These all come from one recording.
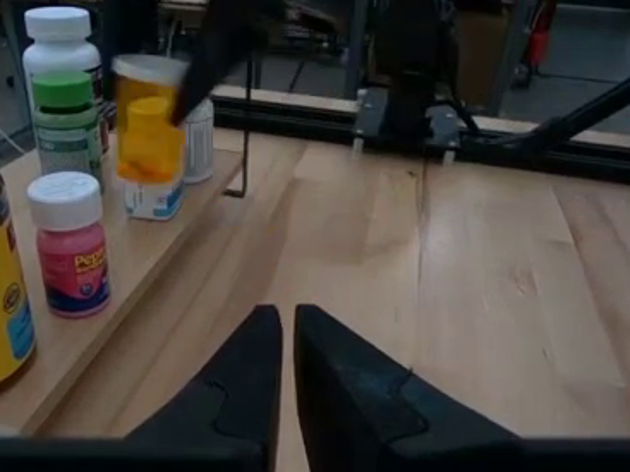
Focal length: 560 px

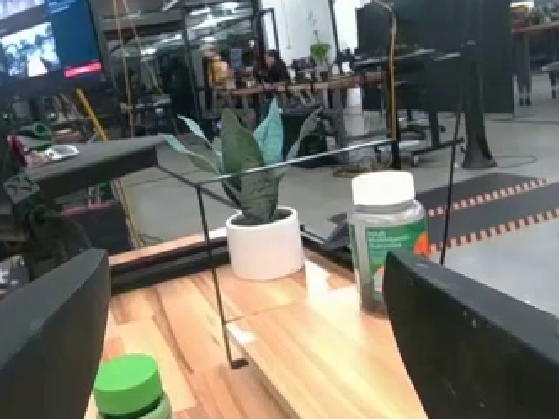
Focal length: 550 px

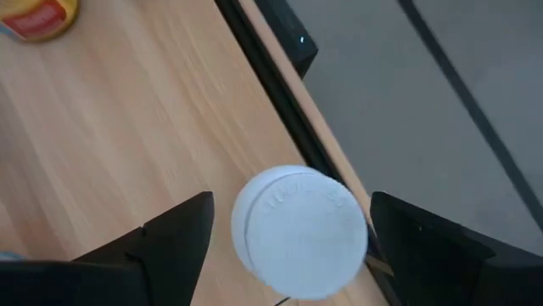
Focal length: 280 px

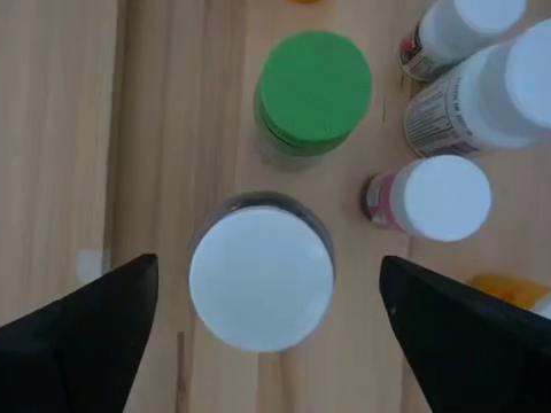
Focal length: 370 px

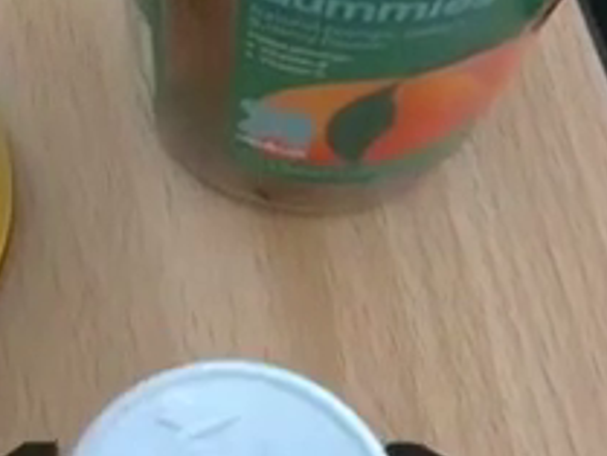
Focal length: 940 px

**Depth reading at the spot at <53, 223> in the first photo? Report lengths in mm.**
277 mm.

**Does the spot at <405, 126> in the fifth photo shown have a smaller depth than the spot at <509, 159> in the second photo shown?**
Yes.

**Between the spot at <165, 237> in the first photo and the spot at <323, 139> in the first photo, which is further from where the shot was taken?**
The spot at <323, 139> in the first photo.

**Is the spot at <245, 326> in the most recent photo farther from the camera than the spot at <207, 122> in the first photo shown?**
No.

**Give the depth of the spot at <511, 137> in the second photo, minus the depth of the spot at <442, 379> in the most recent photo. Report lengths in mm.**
4392 mm.

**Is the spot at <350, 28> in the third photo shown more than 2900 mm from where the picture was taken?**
No.

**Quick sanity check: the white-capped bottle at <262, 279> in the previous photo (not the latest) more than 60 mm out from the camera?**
Yes.

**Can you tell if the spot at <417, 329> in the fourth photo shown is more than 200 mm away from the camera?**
No.

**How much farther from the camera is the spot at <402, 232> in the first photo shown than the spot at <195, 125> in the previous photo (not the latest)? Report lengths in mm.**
297 mm.

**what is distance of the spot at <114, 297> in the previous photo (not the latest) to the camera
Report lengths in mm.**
72 mm.

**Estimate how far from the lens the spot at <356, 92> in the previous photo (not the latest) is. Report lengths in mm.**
147 mm.

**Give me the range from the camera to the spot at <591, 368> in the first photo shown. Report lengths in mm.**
398 mm.

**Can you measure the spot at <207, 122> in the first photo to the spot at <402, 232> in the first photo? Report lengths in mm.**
209 mm.

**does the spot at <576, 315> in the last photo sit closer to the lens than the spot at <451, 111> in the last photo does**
No.

